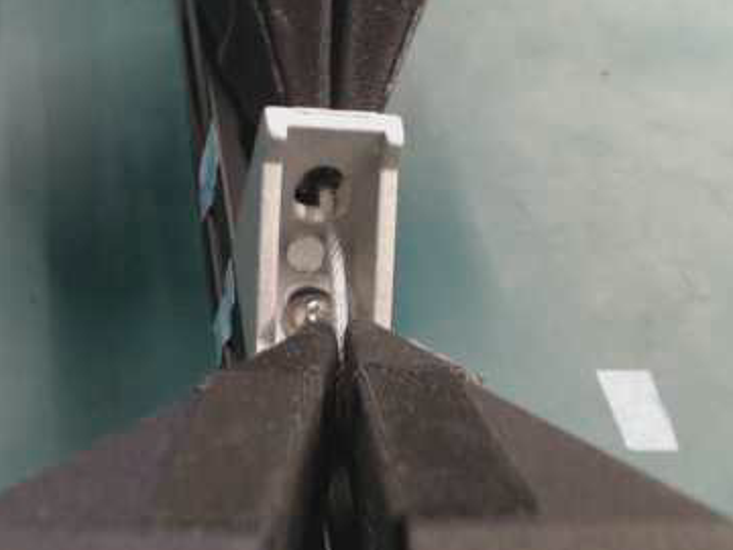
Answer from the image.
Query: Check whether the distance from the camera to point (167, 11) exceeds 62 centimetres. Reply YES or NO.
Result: NO
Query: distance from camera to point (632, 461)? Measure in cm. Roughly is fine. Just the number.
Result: 14
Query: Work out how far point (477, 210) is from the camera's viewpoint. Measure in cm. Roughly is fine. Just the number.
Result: 26
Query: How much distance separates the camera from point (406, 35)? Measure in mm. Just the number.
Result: 182
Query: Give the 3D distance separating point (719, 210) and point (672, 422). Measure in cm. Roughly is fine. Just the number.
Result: 16
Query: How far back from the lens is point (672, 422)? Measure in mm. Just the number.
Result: 130
